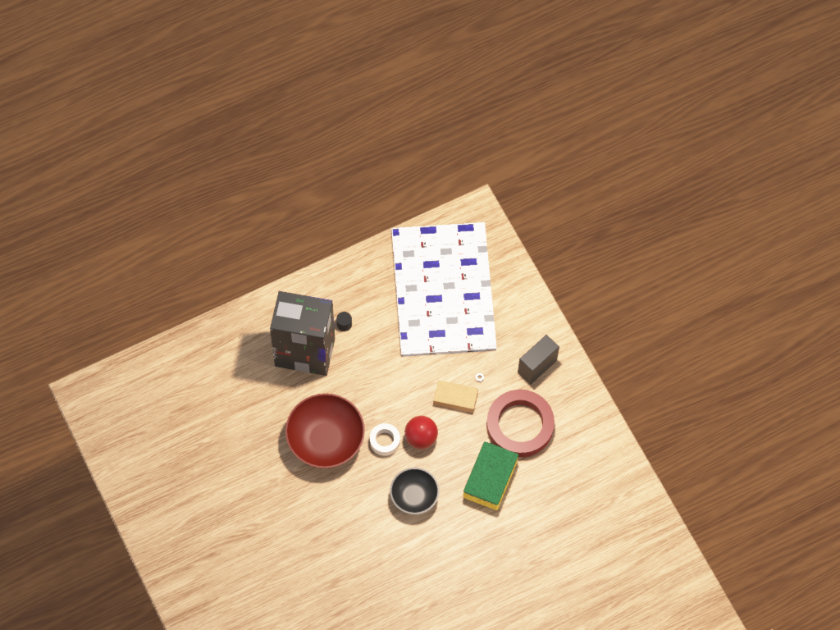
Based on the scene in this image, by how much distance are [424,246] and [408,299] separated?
0.105 metres

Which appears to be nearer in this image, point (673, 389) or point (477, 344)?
point (477, 344)

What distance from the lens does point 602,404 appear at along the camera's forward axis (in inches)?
152.96

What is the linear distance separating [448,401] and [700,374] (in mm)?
1091

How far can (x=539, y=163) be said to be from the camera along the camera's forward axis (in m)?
4.999

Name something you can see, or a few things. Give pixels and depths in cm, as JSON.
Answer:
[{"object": "box", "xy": [303, 333], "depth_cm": 374.5}]

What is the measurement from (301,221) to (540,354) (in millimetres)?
1213

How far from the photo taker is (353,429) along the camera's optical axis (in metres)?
3.848

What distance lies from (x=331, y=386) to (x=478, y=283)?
318mm

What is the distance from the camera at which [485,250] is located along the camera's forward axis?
3.985m

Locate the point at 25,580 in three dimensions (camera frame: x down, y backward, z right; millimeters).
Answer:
(540, -4614, -803)

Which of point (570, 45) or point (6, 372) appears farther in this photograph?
point (570, 45)

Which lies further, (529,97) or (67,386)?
(529,97)

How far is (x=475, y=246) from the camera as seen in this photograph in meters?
3.987

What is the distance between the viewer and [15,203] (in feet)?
16.233

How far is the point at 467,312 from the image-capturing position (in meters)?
3.938

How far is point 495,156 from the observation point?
197.03 inches

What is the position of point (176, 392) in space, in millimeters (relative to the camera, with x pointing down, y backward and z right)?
(133, -3886, -417)
